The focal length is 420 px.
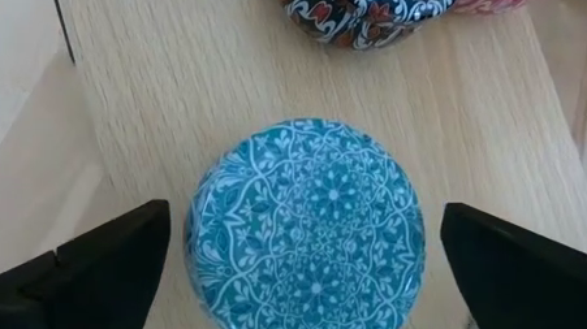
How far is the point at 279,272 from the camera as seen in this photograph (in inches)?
3.84

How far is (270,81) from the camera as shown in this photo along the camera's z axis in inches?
5.73

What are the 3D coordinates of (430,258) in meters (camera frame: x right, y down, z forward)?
(0.050, 0.035, 0.161)

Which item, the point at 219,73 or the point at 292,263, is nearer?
the point at 292,263

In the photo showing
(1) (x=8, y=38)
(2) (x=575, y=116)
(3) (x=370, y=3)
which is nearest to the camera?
(3) (x=370, y=3)

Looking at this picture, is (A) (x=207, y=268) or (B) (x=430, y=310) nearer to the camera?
(A) (x=207, y=268)

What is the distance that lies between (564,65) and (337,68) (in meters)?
0.373

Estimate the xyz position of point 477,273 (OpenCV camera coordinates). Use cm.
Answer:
(4.0, 2.4, 9.5)

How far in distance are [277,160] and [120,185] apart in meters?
0.054

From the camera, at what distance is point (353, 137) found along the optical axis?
0.111 meters

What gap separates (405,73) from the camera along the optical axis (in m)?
0.168

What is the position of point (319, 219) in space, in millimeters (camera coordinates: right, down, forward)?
(6, 13, 104)

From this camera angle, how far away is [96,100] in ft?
0.407

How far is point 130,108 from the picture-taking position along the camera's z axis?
5.01 inches

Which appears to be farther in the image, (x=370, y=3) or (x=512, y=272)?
(x=370, y=3)

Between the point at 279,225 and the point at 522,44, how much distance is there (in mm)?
158

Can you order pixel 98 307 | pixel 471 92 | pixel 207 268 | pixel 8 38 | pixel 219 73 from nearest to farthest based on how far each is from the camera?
pixel 98 307
pixel 207 268
pixel 219 73
pixel 471 92
pixel 8 38

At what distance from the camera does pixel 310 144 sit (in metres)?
0.105

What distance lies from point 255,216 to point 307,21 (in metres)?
0.072

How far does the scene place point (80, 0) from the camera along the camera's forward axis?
125 mm

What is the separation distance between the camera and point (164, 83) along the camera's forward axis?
13.2 centimetres

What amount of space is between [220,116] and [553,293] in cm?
10.0

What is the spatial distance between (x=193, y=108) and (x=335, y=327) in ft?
0.255
